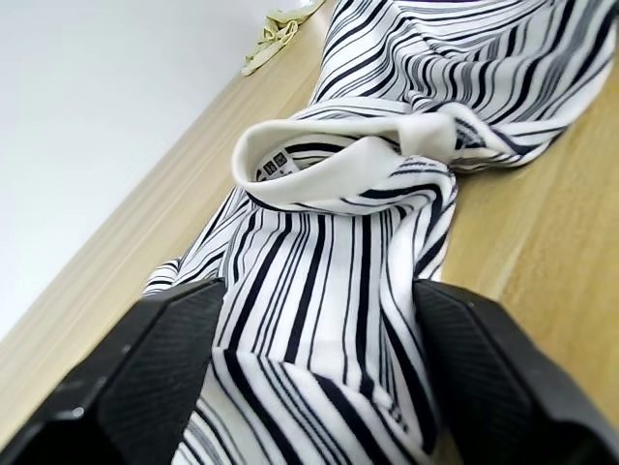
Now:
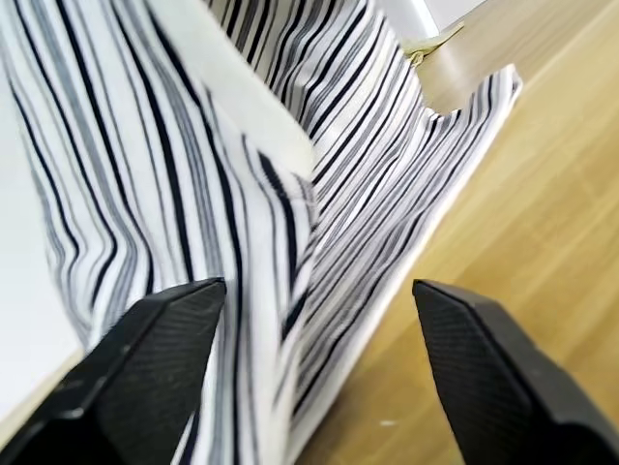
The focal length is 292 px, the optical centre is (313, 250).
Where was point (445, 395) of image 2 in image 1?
on the gripper
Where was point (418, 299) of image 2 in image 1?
on the gripper
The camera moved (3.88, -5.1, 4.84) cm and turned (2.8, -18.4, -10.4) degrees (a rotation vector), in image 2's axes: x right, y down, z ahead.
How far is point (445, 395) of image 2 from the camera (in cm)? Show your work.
Match in image 1: it moves with the camera, so can't triangulate
Depth ~ 7.8 cm
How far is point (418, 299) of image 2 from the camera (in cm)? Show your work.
Match in image 1: it moves with the camera, so can't triangulate
Depth ~ 9.4 cm
